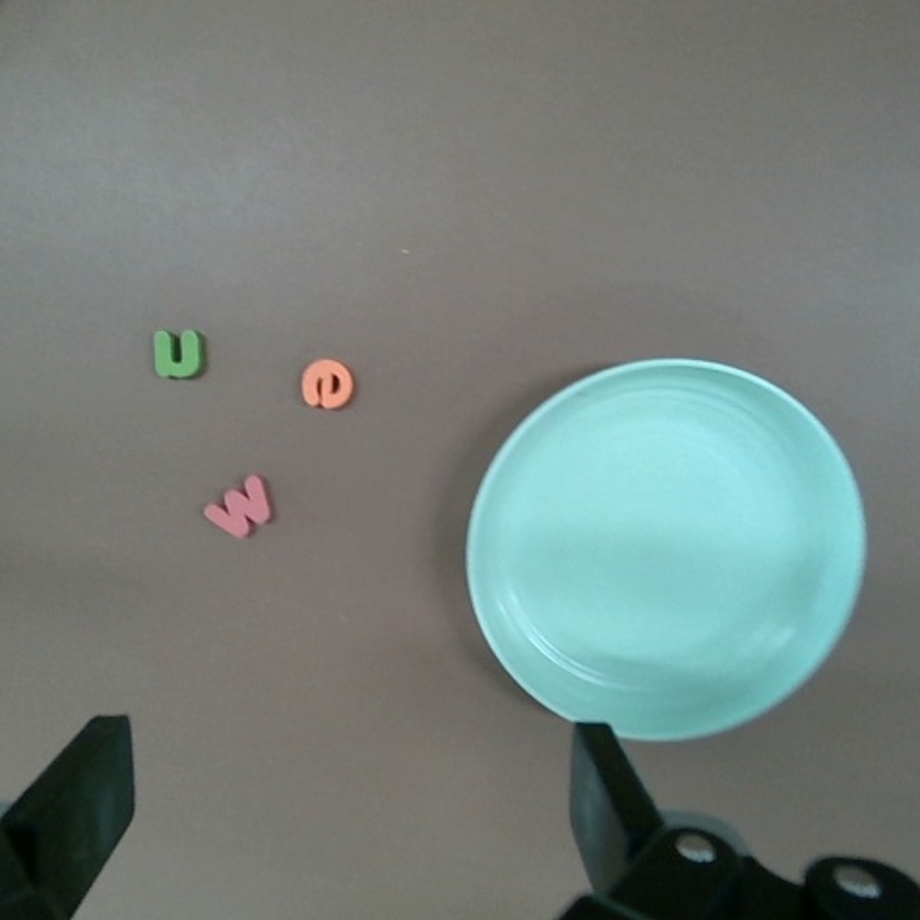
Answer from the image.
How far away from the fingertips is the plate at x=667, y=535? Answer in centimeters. 27.7 cm
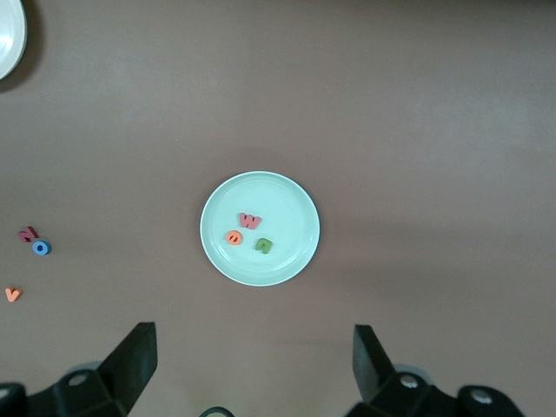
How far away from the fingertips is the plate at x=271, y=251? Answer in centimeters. 42.8 cm
